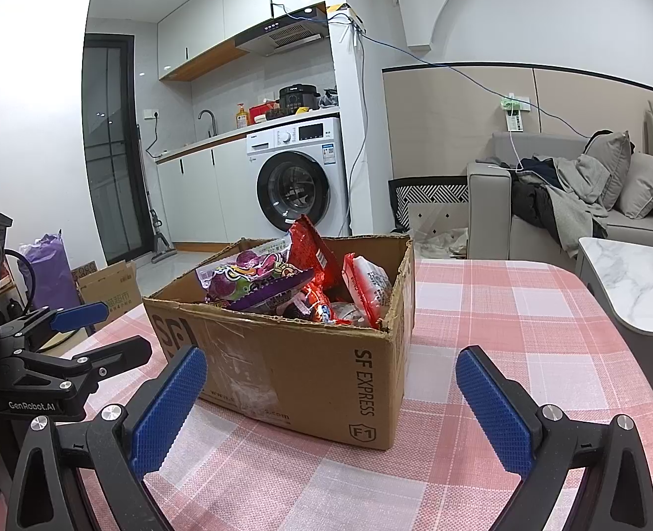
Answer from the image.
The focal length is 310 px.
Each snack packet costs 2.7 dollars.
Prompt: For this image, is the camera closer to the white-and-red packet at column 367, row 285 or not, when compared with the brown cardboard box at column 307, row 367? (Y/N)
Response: N

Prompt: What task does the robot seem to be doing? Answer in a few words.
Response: Handling a box of snacks

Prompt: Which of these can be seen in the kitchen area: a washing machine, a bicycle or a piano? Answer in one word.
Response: Washer

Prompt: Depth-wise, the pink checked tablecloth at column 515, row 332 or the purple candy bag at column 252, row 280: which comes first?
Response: The purple candy bag

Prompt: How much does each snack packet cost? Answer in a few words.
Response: 2.7 dollars

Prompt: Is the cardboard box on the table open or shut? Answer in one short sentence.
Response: The box is open.

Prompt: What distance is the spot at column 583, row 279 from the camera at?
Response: Approx. 71 centimeters

